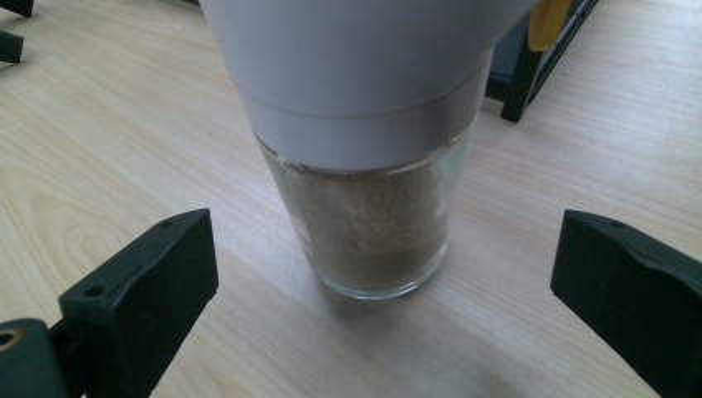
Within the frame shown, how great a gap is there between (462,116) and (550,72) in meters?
0.188

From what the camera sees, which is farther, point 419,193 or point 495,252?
point 495,252

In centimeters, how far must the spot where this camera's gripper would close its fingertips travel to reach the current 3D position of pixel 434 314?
6.0

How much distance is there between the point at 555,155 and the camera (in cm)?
19.5

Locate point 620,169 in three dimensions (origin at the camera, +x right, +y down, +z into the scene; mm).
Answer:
(140, -15, 185)

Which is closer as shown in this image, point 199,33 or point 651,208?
point 651,208

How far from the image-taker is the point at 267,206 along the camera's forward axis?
188 millimetres

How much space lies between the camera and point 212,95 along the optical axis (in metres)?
0.260

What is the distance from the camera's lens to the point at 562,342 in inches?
5.47

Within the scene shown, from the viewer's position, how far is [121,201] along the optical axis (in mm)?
201

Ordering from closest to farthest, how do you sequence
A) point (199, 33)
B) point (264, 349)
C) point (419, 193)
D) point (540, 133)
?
point (419, 193) < point (264, 349) < point (540, 133) < point (199, 33)

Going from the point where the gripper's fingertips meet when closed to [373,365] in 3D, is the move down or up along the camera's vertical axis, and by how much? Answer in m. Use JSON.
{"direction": "down", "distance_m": 0.057}

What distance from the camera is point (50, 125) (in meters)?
0.253

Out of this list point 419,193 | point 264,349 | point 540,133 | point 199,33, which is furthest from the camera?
point 199,33

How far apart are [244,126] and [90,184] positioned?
96 millimetres

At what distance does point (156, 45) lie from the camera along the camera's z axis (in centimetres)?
30.9

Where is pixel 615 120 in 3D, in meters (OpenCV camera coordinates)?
(0.153, -0.045, 0.207)

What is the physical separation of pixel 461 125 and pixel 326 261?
72mm

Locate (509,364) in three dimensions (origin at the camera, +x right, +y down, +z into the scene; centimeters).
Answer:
(6.0, 6.2, 13.5)

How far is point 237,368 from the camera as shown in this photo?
0.140 meters

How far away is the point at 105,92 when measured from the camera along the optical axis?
0.273 metres

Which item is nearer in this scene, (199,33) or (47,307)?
(47,307)

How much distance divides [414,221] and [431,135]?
1.34 inches

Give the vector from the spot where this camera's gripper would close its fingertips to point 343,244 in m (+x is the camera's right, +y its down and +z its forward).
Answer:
(-0.011, 0.009, 0.010)

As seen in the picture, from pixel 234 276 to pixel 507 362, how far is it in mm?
119

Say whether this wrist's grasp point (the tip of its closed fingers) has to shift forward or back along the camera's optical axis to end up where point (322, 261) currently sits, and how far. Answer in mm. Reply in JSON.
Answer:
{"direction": "forward", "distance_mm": 28}

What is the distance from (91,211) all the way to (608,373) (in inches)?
10.00
